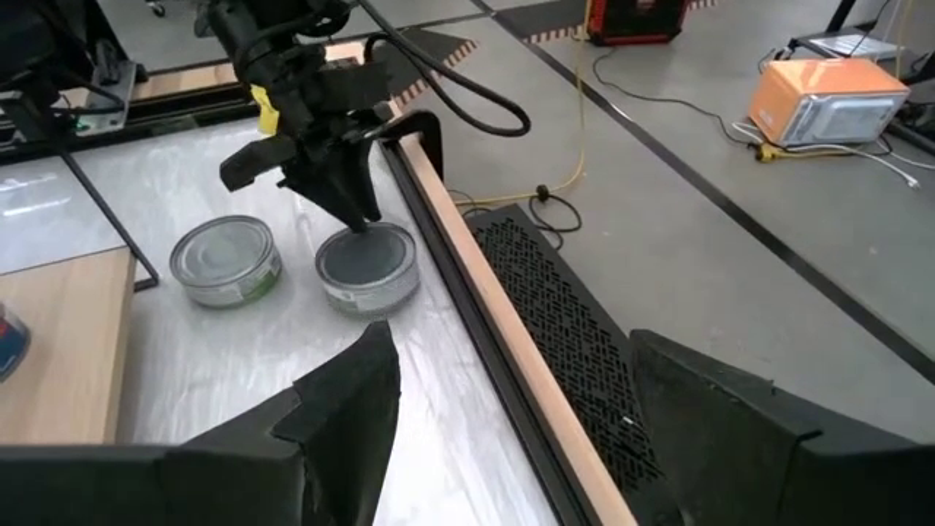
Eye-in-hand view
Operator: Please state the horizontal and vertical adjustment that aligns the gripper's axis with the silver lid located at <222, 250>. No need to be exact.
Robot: 23 centimetres to the left, 8 centimetres down
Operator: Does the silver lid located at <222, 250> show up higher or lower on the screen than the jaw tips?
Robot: higher
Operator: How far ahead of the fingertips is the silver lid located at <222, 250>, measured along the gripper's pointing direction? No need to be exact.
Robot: ~29 centimetres
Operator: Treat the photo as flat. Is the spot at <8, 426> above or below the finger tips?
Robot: below
